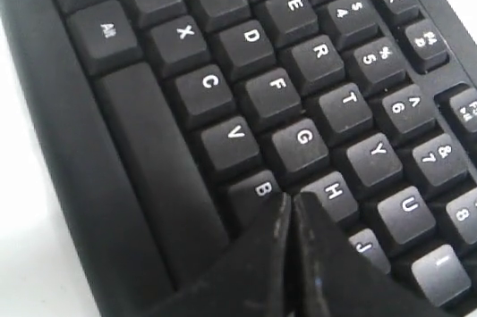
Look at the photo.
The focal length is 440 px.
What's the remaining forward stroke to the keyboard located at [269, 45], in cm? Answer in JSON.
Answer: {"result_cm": 4.3}
